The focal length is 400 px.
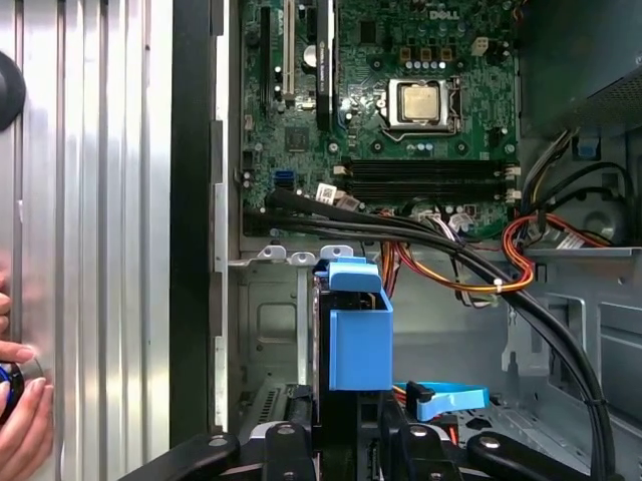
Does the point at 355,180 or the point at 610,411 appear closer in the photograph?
the point at 610,411

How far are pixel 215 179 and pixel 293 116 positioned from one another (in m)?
0.175

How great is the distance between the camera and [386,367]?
0.122 meters

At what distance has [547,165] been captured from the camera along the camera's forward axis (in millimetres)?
341

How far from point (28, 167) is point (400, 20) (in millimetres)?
369

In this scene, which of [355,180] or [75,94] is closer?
[355,180]

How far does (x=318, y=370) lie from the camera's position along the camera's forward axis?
0.130 metres

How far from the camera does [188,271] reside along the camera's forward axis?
191 millimetres

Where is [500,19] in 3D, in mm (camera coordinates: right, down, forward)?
(161, -204, 354)

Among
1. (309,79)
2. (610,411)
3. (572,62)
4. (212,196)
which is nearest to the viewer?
(212,196)

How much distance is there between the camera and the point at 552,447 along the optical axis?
27.3 cm

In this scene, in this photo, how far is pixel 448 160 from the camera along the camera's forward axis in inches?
13.59

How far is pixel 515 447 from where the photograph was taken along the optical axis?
101 mm

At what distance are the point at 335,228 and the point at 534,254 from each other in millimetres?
165

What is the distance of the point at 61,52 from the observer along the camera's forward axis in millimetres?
368

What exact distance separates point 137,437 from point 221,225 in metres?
0.276

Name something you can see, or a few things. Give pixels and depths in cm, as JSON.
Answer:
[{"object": "disk", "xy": [360, 342], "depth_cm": 12.2}]

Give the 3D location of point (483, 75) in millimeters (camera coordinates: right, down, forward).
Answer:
(145, -152, 353)
